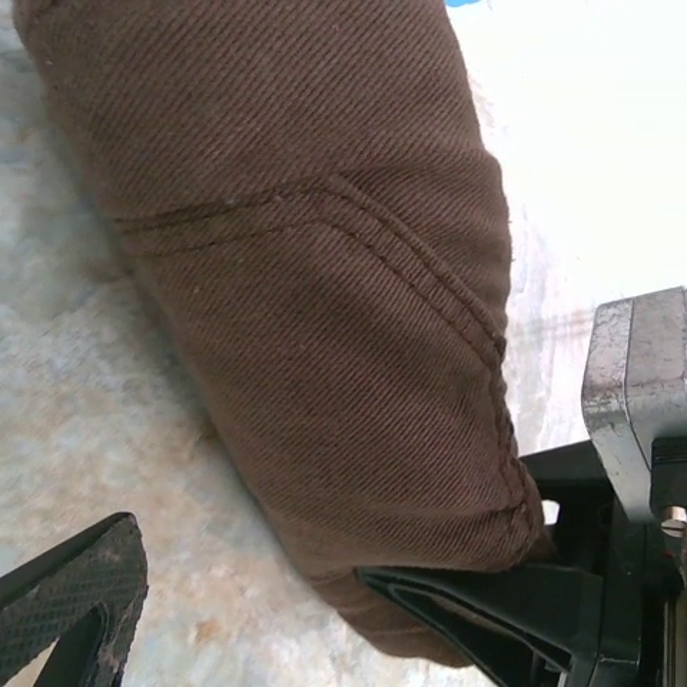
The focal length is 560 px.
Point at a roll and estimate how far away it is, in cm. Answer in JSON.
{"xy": [319, 286], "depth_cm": 12.5}
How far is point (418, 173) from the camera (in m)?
0.126
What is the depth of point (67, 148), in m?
0.160
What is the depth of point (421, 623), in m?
0.187
